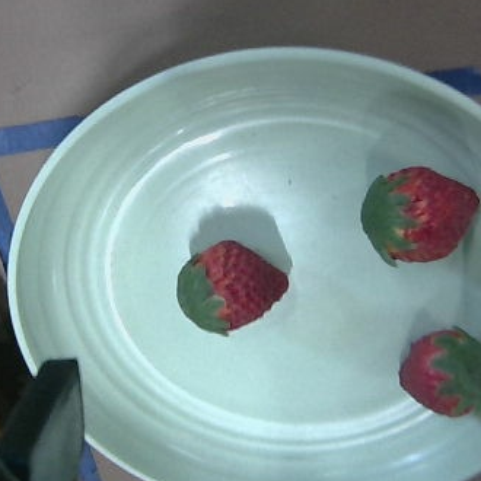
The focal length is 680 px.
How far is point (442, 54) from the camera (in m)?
0.211
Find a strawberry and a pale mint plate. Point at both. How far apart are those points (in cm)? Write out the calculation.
Strawberry: at (229, 284), depth ≈ 22.3 cm
Pale mint plate: at (284, 417), depth ≈ 27.9 cm
Gap across the image ≈ 6.5 cm
Depth gap = 27.9 − 22.3 = 5.6 cm
Straight-line distance = √(gap across the image² + depth gap²) = √(6.5² + 5.6²) = 8.6 cm
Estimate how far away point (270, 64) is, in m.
0.199
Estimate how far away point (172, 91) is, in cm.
20.5
